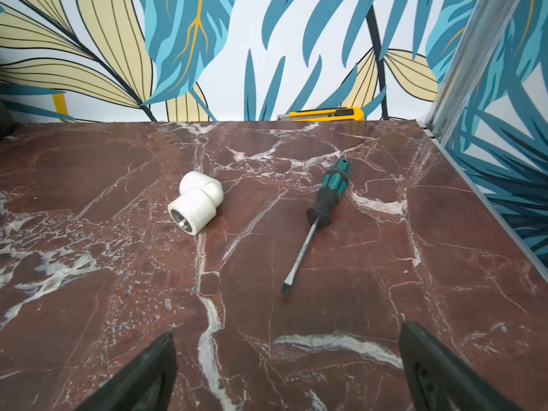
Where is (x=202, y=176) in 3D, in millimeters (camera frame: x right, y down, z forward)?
(-78, -30, 260)

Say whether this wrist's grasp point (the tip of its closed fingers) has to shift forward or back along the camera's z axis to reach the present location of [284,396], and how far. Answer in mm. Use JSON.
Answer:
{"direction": "forward", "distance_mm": 64}

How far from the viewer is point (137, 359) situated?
0.253 ft

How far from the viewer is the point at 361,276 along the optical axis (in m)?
0.212

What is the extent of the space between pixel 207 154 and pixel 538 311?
0.394m

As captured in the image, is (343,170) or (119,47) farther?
(119,47)

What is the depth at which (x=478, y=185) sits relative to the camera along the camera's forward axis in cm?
35.1

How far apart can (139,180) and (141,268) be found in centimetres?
13.0

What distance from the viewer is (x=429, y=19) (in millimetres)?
330

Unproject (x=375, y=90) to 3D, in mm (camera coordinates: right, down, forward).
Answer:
(184, -193, 401)

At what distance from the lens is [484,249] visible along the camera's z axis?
225 mm

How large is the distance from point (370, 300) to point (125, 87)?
0.479 m

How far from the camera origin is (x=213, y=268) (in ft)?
0.738

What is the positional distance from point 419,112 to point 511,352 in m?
0.387

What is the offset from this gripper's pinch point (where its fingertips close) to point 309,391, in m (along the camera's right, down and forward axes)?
(0.018, 0.071, 0.065)

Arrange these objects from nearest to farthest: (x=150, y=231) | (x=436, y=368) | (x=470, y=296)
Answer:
(x=436, y=368)
(x=470, y=296)
(x=150, y=231)

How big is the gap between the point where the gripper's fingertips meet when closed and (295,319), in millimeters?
104

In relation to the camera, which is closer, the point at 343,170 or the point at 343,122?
the point at 343,170

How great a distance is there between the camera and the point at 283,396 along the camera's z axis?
0.159 metres

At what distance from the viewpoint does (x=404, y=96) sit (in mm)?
404

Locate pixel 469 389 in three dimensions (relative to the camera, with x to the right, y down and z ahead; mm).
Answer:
(51, 45, 58)

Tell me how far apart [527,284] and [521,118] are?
215 mm

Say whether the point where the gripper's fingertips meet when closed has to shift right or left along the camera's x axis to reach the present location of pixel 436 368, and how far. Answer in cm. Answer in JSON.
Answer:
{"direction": "right", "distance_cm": 4.4}

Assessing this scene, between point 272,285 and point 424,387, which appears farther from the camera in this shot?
point 272,285

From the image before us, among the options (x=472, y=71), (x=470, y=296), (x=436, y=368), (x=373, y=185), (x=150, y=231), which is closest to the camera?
(x=436, y=368)

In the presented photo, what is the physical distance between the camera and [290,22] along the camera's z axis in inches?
13.48

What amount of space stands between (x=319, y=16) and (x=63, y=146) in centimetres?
42.5
